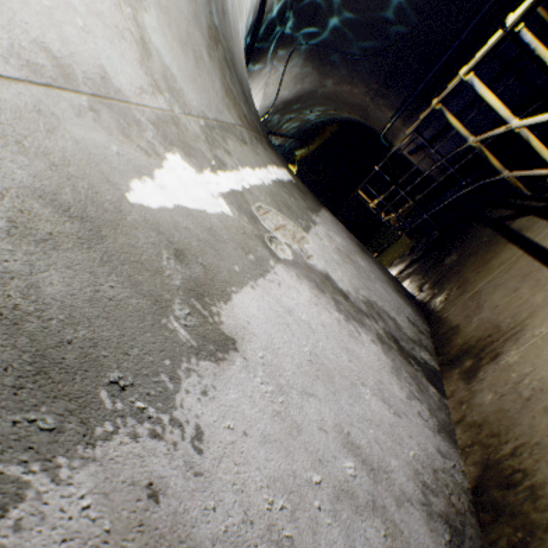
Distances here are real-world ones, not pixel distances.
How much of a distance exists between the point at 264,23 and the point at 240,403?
6.79 metres

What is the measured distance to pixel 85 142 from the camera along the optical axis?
1.58m

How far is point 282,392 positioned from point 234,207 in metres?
1.24

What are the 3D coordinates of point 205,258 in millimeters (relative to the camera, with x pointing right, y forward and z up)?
(-257, 1676, 45)

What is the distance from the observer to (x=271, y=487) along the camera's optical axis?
1.01 meters

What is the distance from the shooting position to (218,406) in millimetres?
1101

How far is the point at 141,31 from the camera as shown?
104 inches

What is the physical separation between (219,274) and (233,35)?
384 centimetres

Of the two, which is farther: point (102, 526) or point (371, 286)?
point (371, 286)

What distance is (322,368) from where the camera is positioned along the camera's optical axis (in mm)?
1713

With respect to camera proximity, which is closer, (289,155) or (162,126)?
(162,126)

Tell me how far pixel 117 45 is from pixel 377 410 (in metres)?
2.09

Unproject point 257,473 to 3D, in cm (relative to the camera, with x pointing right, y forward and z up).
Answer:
(-4, 102, -48)

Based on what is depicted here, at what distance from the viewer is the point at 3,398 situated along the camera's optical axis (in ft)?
2.35

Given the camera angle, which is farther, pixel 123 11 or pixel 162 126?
pixel 123 11

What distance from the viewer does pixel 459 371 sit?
108 inches

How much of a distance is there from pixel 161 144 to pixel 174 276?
0.95m

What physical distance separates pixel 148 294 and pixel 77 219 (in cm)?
28

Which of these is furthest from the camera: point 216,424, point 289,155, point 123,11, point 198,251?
point 289,155

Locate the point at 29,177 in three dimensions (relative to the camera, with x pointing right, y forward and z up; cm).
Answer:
(-65, 121, 25)

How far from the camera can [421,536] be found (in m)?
1.31

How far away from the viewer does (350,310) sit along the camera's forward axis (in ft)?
8.37

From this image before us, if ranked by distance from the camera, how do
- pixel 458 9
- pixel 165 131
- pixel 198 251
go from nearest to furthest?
1. pixel 198 251
2. pixel 165 131
3. pixel 458 9
